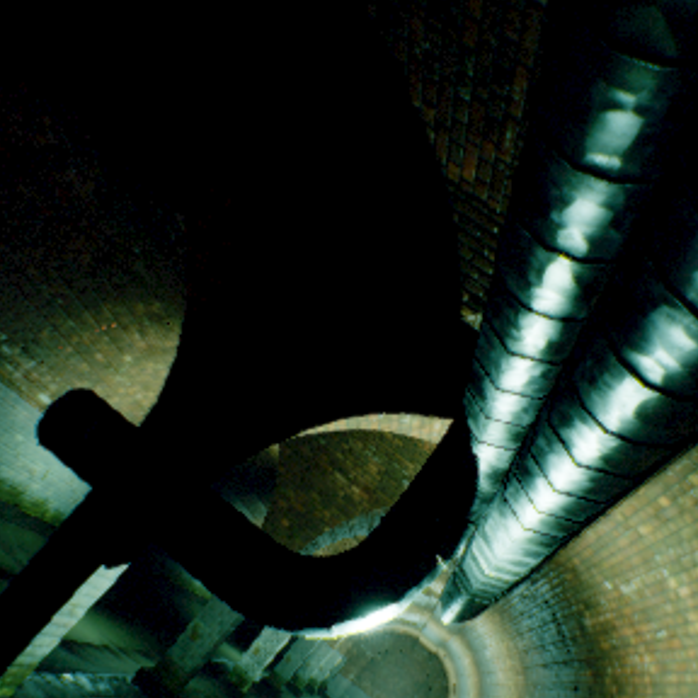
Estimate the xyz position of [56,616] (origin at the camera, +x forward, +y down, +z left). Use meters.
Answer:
(5.39, 1.94, 2.10)

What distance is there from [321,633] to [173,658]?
4987 millimetres

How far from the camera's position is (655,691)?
6.74 metres

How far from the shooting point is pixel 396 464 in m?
9.49

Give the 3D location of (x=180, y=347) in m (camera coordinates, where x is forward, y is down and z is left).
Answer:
(5.94, 0.02, 1.29)

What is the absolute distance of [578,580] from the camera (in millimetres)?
8370

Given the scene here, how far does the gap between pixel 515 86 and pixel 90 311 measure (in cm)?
933

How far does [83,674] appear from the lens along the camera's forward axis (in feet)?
27.5

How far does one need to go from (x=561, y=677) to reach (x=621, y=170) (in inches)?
381

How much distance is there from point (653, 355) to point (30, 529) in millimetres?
14266

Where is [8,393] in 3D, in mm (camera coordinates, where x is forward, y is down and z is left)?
(11818, 737, 5194)

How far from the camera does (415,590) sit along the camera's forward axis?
581cm

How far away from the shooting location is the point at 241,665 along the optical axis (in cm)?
1442

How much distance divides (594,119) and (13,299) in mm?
9741

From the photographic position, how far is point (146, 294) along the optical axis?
11.3 m

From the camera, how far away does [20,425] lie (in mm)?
12533

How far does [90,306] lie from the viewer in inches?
454
